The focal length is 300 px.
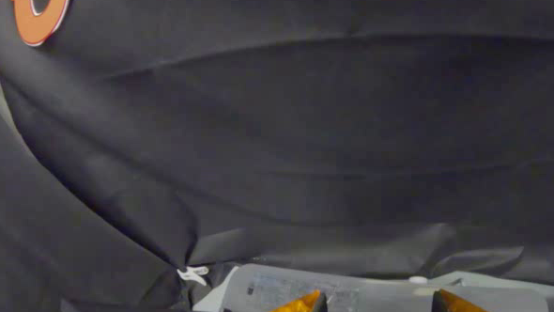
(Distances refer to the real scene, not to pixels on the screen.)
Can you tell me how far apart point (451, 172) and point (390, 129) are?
0.598 ft

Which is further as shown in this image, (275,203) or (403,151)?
(275,203)

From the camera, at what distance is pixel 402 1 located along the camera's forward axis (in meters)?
0.27

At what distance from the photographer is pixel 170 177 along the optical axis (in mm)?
736

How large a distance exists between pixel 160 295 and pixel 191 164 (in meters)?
0.75

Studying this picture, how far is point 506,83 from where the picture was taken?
0.30 meters

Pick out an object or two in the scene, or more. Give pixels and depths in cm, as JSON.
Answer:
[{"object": "small pale washing machine", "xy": [382, 310], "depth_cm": 24.2}, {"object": "black cloth wall", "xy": [382, 145], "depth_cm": 48.2}]

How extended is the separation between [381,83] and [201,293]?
1.07 meters

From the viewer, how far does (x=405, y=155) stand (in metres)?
0.49

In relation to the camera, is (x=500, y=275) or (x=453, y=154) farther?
(x=500, y=275)

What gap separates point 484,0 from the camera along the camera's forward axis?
0.749 ft

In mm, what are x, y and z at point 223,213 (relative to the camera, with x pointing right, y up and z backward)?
(-166, -188, -881)

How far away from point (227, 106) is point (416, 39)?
0.30 m

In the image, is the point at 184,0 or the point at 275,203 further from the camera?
the point at 275,203

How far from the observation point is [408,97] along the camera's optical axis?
1.244 ft

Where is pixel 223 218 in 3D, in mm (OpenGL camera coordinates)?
(-178, -213, -919)

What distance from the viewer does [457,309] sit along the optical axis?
10.0 cm

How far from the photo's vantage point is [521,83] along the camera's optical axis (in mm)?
295
